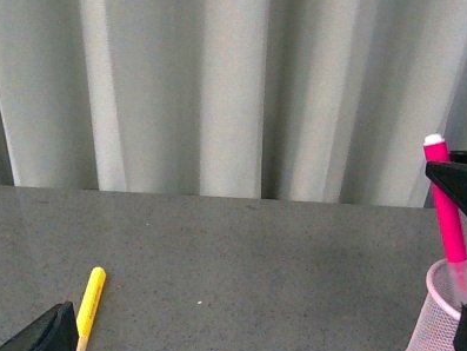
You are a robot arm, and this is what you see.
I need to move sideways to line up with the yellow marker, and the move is 13 cm to the left.
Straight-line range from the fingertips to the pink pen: 26 cm.
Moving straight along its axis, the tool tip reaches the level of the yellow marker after 26 cm.
